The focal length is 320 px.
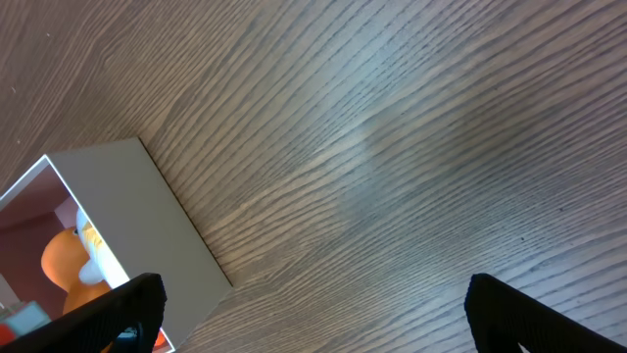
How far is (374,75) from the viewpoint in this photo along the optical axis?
246 millimetres

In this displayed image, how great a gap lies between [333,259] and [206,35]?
23.3 centimetres

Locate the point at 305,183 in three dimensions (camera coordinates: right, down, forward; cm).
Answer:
(-0.5, 0.8, 28.7)

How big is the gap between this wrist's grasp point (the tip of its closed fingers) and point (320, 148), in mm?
189

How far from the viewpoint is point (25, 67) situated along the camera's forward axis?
1.169 feet

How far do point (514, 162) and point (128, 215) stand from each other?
12.45 inches

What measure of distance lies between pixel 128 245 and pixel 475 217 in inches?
11.20

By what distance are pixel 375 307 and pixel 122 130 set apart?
0.314 metres

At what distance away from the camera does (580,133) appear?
0.215 metres

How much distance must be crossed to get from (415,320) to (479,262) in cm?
8.0

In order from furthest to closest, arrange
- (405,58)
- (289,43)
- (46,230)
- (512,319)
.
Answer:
(46,230)
(289,43)
(405,58)
(512,319)

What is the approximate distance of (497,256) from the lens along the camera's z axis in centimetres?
25.2

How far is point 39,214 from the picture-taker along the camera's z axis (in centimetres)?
38.5

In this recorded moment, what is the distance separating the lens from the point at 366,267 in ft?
0.948

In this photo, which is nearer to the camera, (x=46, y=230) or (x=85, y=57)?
(x=85, y=57)

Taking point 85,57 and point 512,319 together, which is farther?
point 85,57

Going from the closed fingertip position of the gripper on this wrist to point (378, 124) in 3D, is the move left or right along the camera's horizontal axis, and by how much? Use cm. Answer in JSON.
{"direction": "right", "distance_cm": 5.5}

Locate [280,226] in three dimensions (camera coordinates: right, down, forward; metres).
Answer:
(-0.029, 0.049, 0.306)

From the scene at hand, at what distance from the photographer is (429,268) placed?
0.271 m

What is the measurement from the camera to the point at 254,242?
321mm

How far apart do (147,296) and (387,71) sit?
21.8 centimetres

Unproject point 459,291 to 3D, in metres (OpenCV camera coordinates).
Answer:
(0.127, 0.099, 0.268)

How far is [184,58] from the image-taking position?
0.292 m

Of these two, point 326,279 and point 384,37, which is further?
point 326,279

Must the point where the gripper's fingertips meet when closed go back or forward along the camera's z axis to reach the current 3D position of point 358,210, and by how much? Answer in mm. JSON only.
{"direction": "forward", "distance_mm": 183}

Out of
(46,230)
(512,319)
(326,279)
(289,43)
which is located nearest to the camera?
(512,319)

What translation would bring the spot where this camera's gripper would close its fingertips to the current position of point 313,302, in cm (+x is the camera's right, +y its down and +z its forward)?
(0.4, 9.2, 22.2)
